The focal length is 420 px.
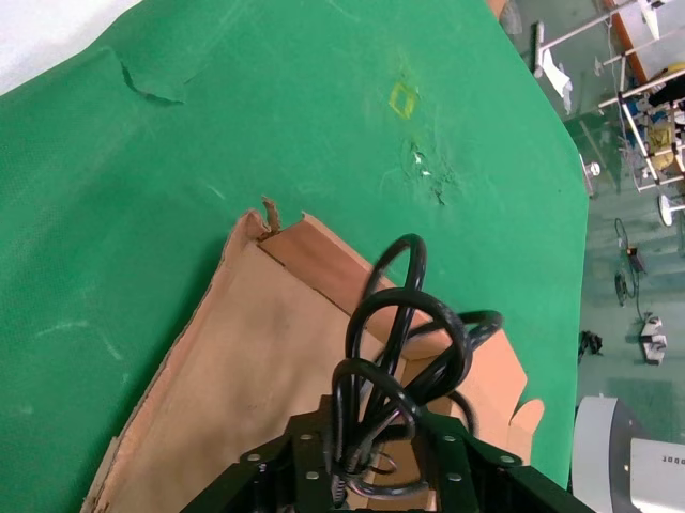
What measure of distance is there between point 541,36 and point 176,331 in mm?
3569

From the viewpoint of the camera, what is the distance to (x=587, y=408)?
1.988 meters

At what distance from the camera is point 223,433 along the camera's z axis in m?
0.249

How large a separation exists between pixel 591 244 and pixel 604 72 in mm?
2089

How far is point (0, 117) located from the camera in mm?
197

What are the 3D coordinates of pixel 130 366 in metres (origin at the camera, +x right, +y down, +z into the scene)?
(-0.114, 0.057, 0.222)

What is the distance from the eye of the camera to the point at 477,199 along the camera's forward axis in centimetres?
49.7

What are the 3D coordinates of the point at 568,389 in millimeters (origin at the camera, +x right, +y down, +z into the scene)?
(302, 176, 560)

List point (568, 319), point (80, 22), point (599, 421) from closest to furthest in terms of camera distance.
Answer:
point (80, 22)
point (568, 319)
point (599, 421)

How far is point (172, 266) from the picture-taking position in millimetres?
248

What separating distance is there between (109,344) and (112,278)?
0.116 ft

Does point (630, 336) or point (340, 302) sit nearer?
point (340, 302)

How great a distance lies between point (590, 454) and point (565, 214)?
1.670m

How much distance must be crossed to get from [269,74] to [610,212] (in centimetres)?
390.3

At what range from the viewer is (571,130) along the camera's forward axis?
3259 millimetres

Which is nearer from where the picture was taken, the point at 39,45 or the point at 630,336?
the point at 39,45

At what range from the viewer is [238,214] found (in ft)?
0.934

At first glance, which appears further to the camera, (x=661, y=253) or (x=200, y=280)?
(x=661, y=253)

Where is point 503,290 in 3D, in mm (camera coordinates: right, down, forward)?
(189, 37, 498)

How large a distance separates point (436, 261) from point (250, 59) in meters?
0.248

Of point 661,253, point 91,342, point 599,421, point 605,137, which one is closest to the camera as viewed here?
point 91,342

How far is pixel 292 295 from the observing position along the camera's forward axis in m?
0.299

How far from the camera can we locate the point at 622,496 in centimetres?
181.7
